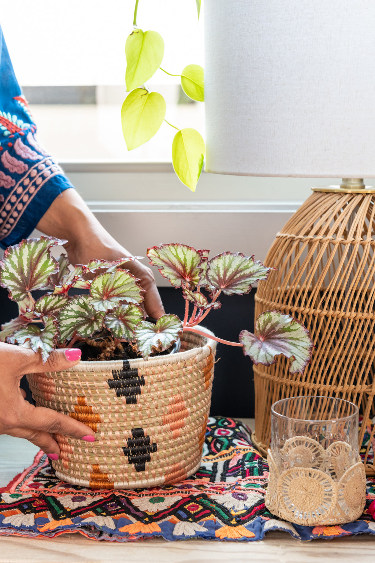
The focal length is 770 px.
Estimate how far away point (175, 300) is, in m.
1.088
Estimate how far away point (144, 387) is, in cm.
73.8
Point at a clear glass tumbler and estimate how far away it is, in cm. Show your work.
Location: (315, 462)
Edges: (311, 397), (320, 525)
Apparent size = √((320 - 311)² + (525 - 397)²) = 128 px
True size ≈ 12.2 cm
Depth = focal length · true size / apparent size = 770 · 12.2 / 128 = 73.4 cm
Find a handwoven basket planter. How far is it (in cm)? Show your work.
Location: (134, 416)
Edges: (58, 442), (211, 388)
Apparent size = √((211 - 58)² + (442 - 388)²) = 162 px
True size ≈ 16.0 cm
Depth = focal length · true size / apparent size = 770 · 16.0 / 162 = 76.0 cm
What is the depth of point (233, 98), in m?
0.801
